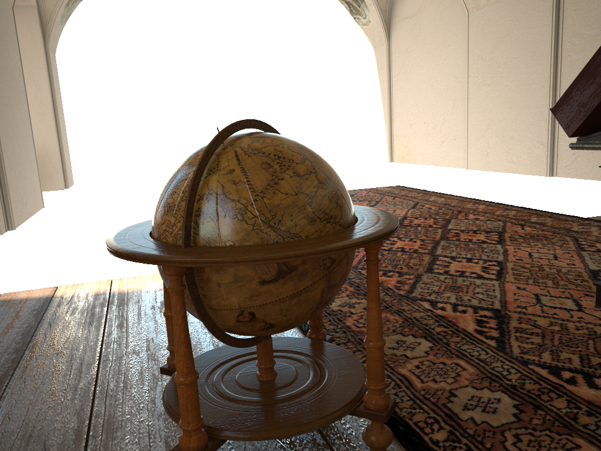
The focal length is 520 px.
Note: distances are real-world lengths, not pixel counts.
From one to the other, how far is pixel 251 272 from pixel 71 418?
1.47 metres

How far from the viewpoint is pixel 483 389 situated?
8.76 feet

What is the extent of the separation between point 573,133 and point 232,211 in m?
2.67

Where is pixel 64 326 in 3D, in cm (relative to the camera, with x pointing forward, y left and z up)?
(401, 182, -70)

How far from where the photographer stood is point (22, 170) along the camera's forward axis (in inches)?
391

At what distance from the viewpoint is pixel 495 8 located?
1297 cm

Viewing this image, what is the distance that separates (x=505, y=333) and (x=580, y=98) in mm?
1609

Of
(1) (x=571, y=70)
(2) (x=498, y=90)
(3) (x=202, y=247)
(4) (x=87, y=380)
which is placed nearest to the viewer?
(3) (x=202, y=247)

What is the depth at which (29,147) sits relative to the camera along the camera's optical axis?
10843 mm

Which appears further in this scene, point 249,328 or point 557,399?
point 557,399

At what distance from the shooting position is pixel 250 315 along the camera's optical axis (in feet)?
6.69

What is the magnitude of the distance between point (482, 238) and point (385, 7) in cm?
1424

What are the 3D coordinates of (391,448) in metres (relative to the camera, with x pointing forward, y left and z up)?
(2.27, -0.40, -0.93)

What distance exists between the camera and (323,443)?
7.66ft

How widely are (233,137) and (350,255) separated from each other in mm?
689

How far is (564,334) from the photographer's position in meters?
3.28

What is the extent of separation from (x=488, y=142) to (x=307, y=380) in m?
12.8

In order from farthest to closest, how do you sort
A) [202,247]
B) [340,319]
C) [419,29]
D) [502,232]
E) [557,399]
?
[419,29] → [502,232] → [340,319] → [557,399] → [202,247]

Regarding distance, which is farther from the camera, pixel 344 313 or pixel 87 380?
pixel 344 313

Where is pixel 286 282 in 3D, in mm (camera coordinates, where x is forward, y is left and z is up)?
(1973, 55, -178)

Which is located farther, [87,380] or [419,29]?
[419,29]

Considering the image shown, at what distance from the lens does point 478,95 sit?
13999mm

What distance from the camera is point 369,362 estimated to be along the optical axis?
2186 mm
